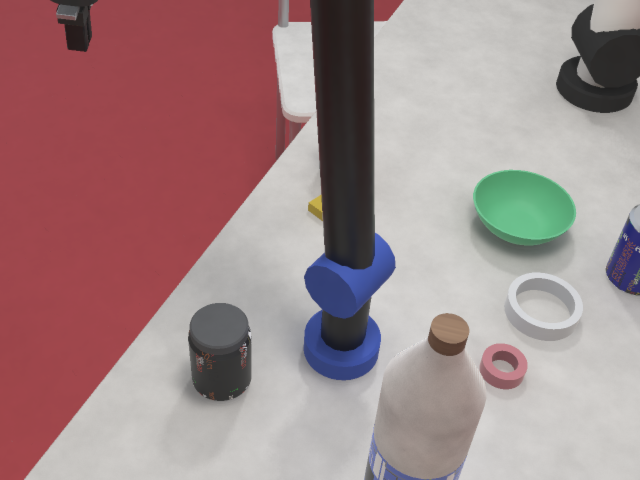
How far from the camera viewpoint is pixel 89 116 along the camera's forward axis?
101.70 inches

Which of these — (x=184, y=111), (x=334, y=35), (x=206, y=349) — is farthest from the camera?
(x=184, y=111)

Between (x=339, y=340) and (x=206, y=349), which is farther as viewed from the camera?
(x=339, y=340)

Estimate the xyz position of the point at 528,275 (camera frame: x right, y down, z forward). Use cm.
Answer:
(27.6, 4.7, 106.5)

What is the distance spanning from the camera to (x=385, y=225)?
3.782 ft

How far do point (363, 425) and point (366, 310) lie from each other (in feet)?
0.43

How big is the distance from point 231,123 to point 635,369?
1.82m

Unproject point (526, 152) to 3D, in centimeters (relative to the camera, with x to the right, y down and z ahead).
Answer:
(33.1, -14.0, 128.9)

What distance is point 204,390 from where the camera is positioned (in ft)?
3.01

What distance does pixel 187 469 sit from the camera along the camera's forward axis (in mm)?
869

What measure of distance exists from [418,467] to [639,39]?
35.19 inches

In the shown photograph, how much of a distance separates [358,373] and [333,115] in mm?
353

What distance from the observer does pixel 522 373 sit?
3.145 feet

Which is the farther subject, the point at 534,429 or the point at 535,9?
the point at 535,9

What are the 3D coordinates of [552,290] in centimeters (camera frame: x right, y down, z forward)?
(30.9, 6.7, 107.2)

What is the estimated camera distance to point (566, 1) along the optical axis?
1647 mm

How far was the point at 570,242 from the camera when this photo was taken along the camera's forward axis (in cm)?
114.8

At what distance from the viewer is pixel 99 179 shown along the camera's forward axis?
2374 millimetres

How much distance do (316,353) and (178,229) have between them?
1367 millimetres

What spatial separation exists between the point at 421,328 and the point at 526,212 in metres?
0.28

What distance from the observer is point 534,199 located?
3.891 ft

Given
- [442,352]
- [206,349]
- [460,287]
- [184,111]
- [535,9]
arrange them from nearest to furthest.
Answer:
[442,352] → [206,349] → [460,287] → [535,9] → [184,111]

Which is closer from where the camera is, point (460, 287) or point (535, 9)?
point (460, 287)
